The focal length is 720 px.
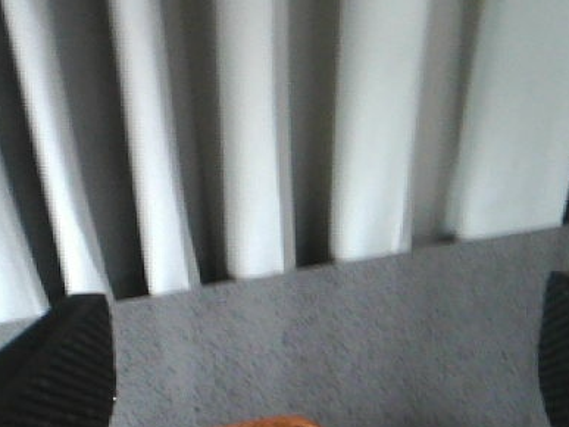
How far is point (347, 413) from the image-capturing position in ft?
1.963

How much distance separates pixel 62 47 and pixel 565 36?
42.1 cm

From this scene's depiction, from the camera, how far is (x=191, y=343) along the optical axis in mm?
665

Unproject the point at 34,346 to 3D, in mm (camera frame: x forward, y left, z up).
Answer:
(91, 29, -15)

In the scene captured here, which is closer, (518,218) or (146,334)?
(146,334)

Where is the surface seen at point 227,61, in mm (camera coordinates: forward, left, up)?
(582, 47, 123)

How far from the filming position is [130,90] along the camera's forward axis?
0.582 m

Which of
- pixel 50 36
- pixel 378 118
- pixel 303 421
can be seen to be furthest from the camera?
pixel 378 118

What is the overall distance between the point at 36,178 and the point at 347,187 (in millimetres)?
278

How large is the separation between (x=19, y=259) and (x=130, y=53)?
225mm

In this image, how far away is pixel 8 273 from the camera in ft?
2.201

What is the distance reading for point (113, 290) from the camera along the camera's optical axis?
2.384 feet

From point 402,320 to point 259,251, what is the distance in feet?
0.499

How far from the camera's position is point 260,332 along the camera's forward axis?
671 mm

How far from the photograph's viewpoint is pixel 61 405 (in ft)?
0.300

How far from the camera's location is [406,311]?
0.683 metres

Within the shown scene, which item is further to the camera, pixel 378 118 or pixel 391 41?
pixel 378 118

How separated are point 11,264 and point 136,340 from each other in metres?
0.128

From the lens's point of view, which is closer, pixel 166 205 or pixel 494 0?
pixel 494 0

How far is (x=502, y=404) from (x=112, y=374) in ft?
1.798

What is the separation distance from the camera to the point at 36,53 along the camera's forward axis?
21.57 inches

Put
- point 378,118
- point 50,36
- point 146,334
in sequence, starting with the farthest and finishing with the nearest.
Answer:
1. point 146,334
2. point 378,118
3. point 50,36

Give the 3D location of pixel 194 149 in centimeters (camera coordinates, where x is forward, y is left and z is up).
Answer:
(65.6, 8.1, 5.8)
